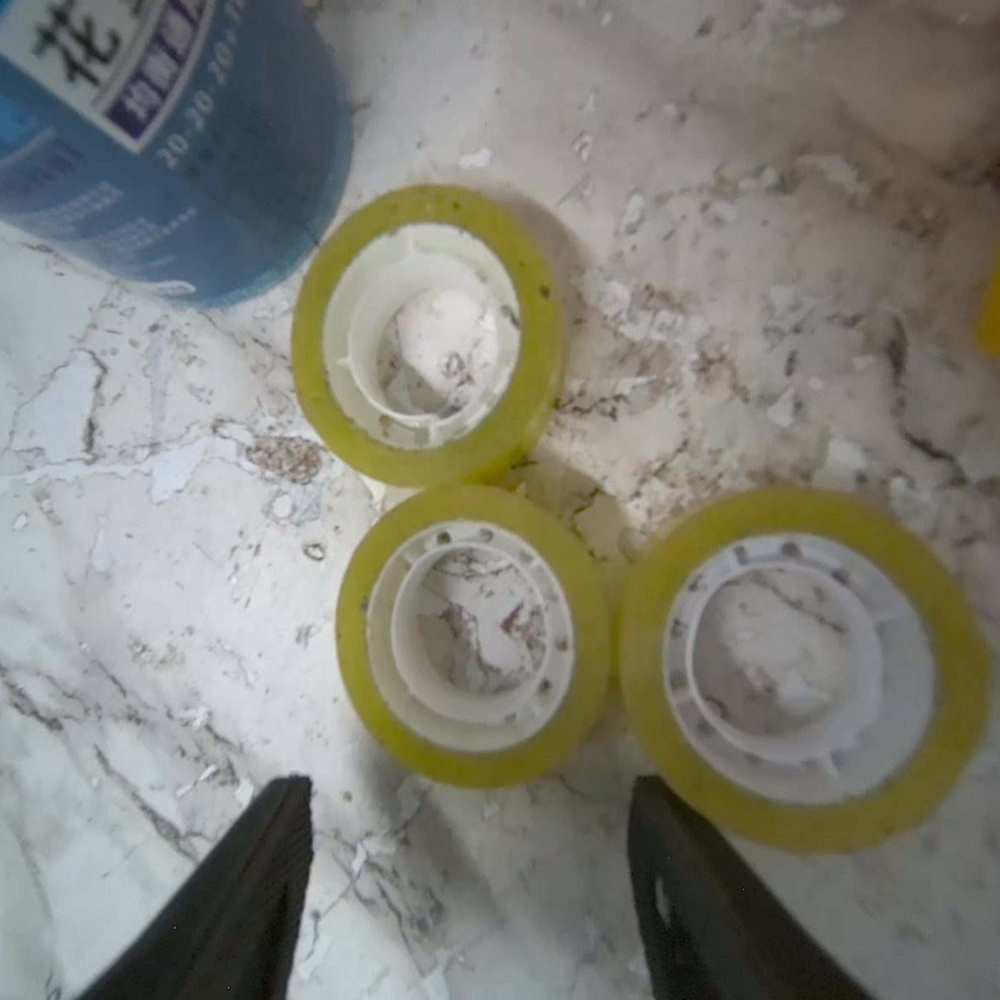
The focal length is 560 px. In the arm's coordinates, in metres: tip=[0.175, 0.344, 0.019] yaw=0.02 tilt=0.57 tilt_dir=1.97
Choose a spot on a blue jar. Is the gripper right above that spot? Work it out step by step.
Blue jar: pixel (142, 130)
Where the gripper would land: (472, 785)
Offset right in the picture ~ -0.037 m
Offset up in the picture ~ 0.097 m
Picture right, in the arm's axes = (cos(yaw), sin(yaw)) = (cos(0.02), sin(0.02)) = (1.000, 0.020)
Picture up, in the arm's axes = (-sin(yaw), cos(yaw)) = (-0.020, 1.000)
Move = offset right * picture right + offset up * picture up = -0.037 * (1.000, 0.020) + 0.097 * (-0.020, 1.000) = (-0.039, 0.096) m
New position = tip + move = (0.175, 0.344) + (-0.039, 0.096) = (0.136, 0.440) m
Distance to move = sqrt((-0.039)**2 + 0.096**2) = 0.104 m
Lined up (within 0.02 m)? 0.104 >= 0.02, so no
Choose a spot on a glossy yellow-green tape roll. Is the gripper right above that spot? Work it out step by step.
Glossy yellow-green tape roll: pixel (426, 244)
Where the gripper would land: (472, 785)
Offset right in the picture ~ -0.005 m
Offset up in the picture ~ 0.092 m
Picture right, in the arm's axes = (cos(yaw), sin(yaw)) = (cos(0.02), sin(0.02)) = (1.000, 0.020)
Picture up, in the arm's axes = (-sin(yaw), cos(yaw)) = (-0.020, 1.000)
Move = offset right * picture right + offset up * picture up = -0.005 * (1.000, 0.020) + 0.092 * (-0.020, 1.000) = (-0.007, 0.092) m
New position = tip + move = (0.175, 0.344) + (-0.007, 0.092) = (0.168, 0.436) m
Distance to move = sqrt((-0.007)**2 + 0.092**2) = 0.092 m
Lined up (within 0.02 m)? 0.092 >= 0.02, so no
